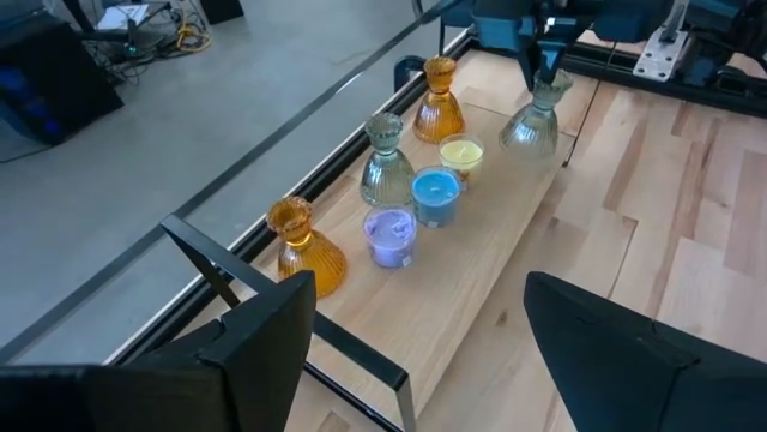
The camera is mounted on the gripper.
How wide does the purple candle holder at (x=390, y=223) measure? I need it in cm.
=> 4.6 cm
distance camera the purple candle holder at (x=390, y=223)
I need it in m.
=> 0.379 m
